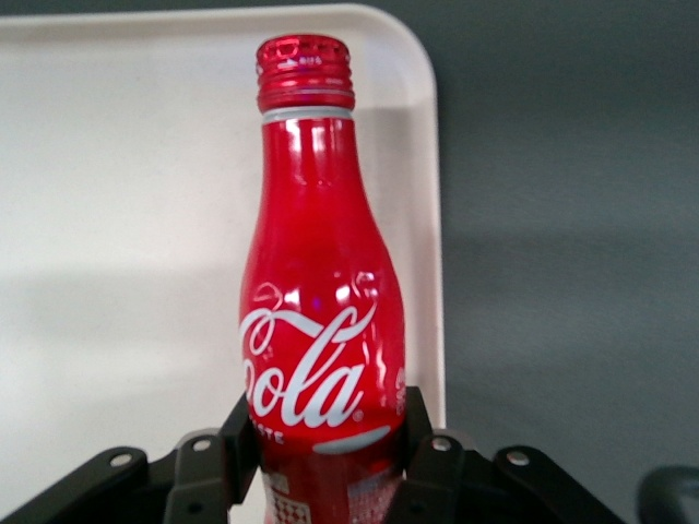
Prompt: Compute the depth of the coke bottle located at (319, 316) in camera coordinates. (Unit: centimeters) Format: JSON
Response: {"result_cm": 10.9}

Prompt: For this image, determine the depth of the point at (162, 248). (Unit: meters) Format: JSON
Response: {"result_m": 0.181}

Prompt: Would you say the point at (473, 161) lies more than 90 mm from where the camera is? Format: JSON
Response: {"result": true}

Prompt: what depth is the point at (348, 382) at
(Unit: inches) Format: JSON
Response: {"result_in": 4.4}

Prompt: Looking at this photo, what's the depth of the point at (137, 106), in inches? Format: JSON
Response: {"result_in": 6.9}

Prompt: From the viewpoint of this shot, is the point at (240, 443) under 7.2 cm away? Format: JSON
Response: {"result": false}

